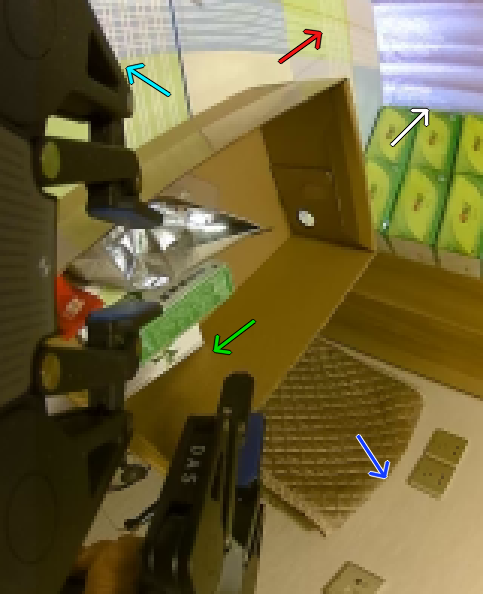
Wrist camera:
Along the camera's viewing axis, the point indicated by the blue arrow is 25.2in out.
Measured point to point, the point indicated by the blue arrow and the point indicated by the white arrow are 28.1in apart.
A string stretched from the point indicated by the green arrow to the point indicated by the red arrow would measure 18.0in.
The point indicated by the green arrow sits 15.1in from the camera.
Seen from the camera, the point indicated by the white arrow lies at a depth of 20.7in.
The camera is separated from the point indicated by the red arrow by 16.2in.
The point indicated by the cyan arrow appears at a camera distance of 10.4in.
